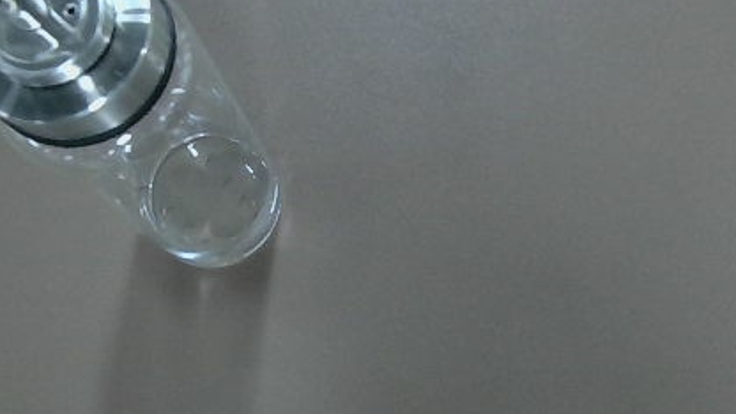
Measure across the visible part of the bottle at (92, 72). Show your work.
Actual span ≈ 5.5 cm
Edges: (7, 136), (178, 8)
Apparent span = √((178 − 7)² + (136 − 8)²) = 214 px
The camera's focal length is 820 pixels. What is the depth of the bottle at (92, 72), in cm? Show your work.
Distance = focal length × actual span ÷ apparent span = 820 × 5.5 ÷ 214 = 21.1 cm
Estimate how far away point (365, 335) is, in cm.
33.7
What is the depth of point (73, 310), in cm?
34.9
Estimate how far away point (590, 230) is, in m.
0.342
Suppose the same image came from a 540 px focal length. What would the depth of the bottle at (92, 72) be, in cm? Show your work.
Distance = focal length × actual span ÷ apparent span = 540 × 5.5 ÷ 214 = 13.9 cm
